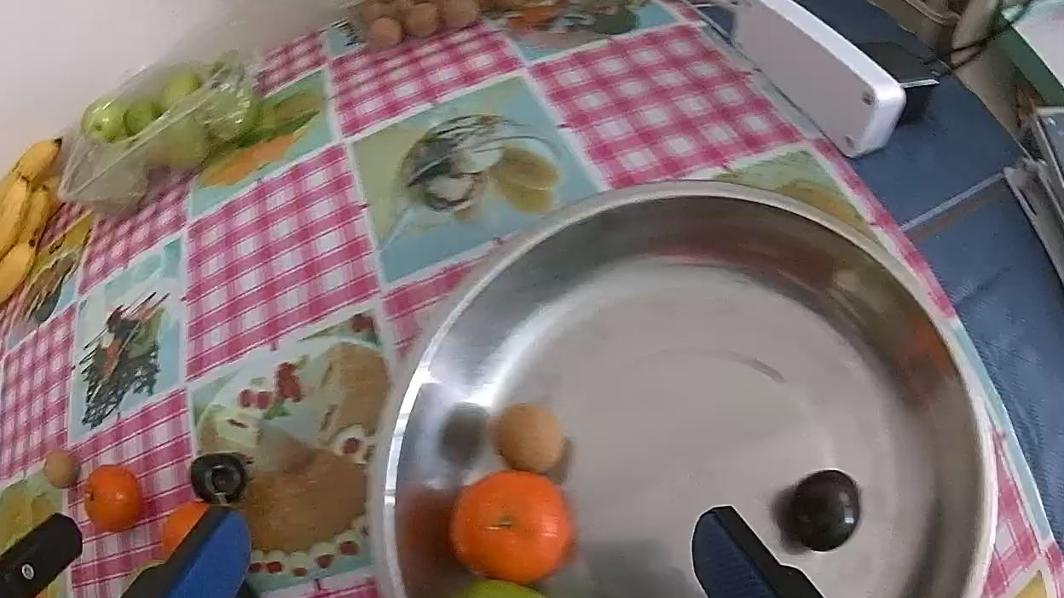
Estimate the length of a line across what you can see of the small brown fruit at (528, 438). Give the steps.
True span ≈ 2.5 cm
Opposite edges: (495, 438), (563, 438)
Span in pixels = 563 − 495 = 68 px
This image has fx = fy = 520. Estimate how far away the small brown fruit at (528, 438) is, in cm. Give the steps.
Depth = focal length × true span ÷ span in pixels = 520 × 2.5 ÷ 68 = 19.1 cm
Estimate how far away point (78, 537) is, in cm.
15.4
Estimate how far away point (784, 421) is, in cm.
18.0
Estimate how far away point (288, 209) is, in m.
0.296
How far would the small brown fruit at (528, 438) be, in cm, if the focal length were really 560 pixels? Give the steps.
Depth = focal length × true span ÷ span in pixels = 560 × 2.5 ÷ 68 = 20.6 cm
